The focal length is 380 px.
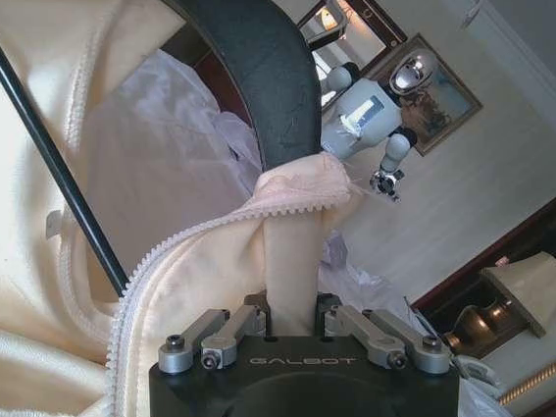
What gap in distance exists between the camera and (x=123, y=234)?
403mm

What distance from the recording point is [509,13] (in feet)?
9.608

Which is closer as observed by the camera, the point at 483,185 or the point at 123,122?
the point at 123,122

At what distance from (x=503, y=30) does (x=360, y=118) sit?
218.4 cm

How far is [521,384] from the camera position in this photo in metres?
1.873

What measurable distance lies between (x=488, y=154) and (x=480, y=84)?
22.46 inches

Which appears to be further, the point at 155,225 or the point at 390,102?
the point at 390,102

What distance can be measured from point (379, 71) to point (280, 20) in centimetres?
332.1

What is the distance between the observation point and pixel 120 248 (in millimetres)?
382

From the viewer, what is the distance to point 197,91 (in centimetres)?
135.2

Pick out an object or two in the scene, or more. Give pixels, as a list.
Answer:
- black clothes hanger [246,66]

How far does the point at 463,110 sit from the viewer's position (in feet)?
10.440

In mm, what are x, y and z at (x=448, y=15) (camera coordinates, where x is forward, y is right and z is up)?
(3126, 1376, 1561)

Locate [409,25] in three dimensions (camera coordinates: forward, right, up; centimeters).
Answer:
(317.4, 107.6, 150.5)

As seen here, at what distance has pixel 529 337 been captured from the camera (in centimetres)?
210.1

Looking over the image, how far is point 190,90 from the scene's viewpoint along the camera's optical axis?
4.179 ft

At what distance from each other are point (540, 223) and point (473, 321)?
5.041ft

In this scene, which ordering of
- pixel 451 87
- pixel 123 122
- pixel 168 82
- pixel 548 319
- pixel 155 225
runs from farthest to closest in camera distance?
pixel 451 87 → pixel 548 319 → pixel 168 82 → pixel 123 122 → pixel 155 225
